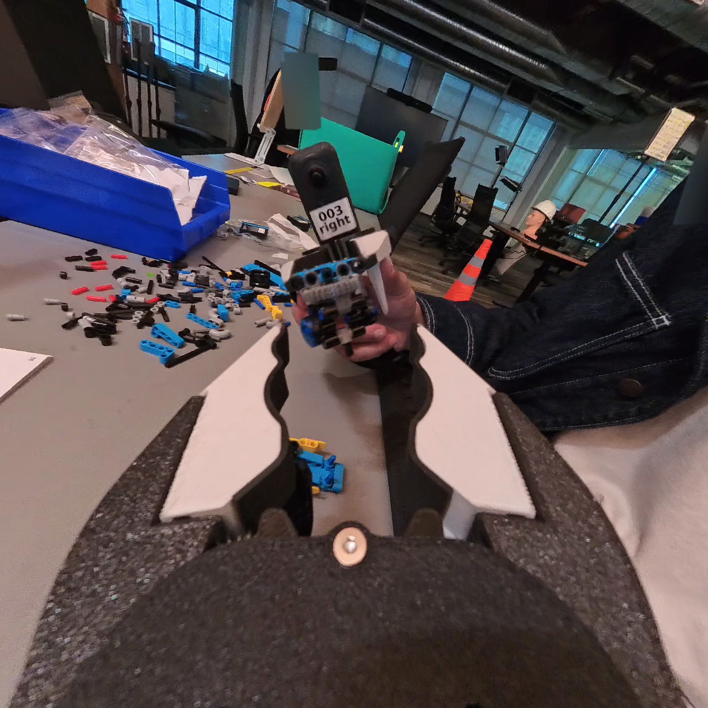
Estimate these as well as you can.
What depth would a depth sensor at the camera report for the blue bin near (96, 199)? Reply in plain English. The z-distance from the camera to the blue bin near (96, 199) is 369 mm.
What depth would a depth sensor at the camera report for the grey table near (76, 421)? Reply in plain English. The z-distance from the camera to the grey table near (76, 421) is 209 mm.
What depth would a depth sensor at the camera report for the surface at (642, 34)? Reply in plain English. The z-distance from the camera to the surface at (642, 34) is 3297 mm.
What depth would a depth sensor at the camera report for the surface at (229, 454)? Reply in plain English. The z-distance from the camera to the surface at (229, 454) is 72 mm.
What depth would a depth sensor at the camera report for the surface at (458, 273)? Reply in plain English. The z-distance from the camera to the surface at (458, 273) is 3748 mm.
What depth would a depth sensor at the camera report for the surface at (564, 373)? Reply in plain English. The z-distance from the camera to the surface at (564, 373) is 290 mm.
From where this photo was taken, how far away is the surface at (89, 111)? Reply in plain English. The surface at (89, 111) lies at roughly 460 mm from the camera.
